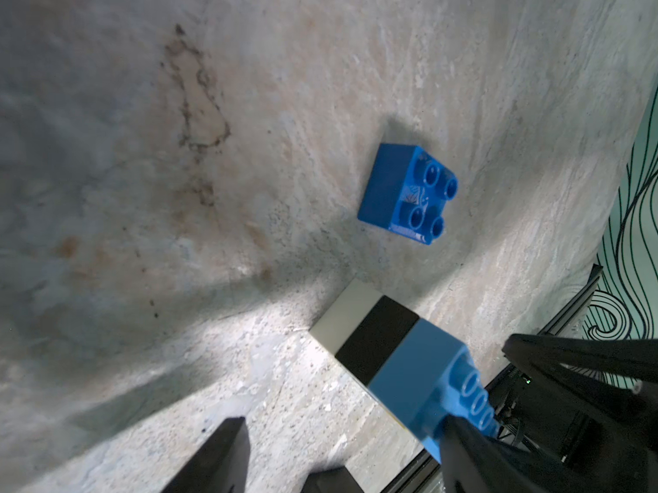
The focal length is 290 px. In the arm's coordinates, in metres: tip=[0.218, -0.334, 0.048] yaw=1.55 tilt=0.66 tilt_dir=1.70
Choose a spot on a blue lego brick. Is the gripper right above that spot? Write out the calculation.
Blue lego brick: at (413, 185)
Going straight down, the gripper lands at: (284, 360)
Offset right in the picture ≈ 0.052 m
Offset up in the picture ≈ 0.066 m
Picture right, in the arm's axes = (cos(yaw), sin(yaw)) = (cos(1.55), sin(1.55)) = (0.021, 1.000)
Picture up, in the arm's axes = (-sin(yaw), cos(yaw)) = (-1.000, 0.021)
Move = offset right × picture right + offset up × picture up = 0.052 × (0.021, 1.000) + 0.066 × (-1.000, 0.021) = (-0.065, 0.053) m
Target = tip + move = (0.218, -0.334) + (-0.065, 0.053) = (0.153, -0.281) m
Distance to move = √((-0.065)² + 0.053²) = 0.084 m
Lined up (within 0.02 m)? 0.084 ≥ 0.02, so no
